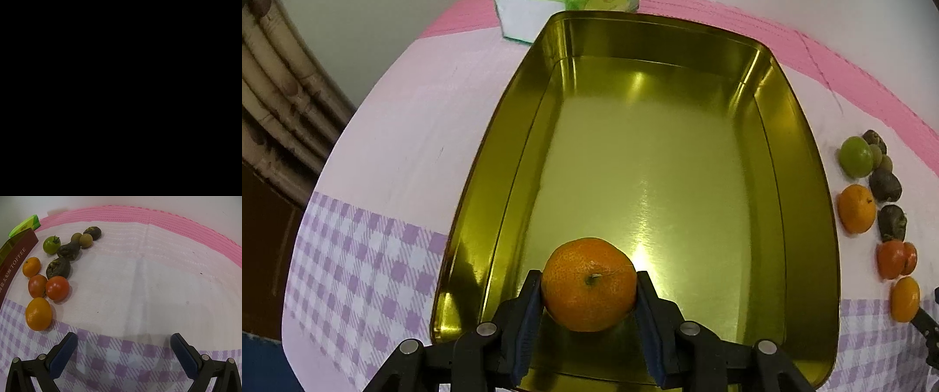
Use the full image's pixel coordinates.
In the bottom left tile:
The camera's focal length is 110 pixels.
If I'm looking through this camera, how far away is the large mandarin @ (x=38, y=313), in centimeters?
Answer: around 9 centimeters
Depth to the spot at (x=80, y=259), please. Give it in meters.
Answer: around 0.17 meters
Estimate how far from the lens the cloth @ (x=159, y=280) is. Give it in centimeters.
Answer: around 14 centimeters
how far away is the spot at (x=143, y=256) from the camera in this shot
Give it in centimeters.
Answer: around 17 centimeters
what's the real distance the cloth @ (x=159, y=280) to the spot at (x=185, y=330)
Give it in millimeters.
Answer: around 74 millimeters
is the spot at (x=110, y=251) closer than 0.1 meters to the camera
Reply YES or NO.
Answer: NO
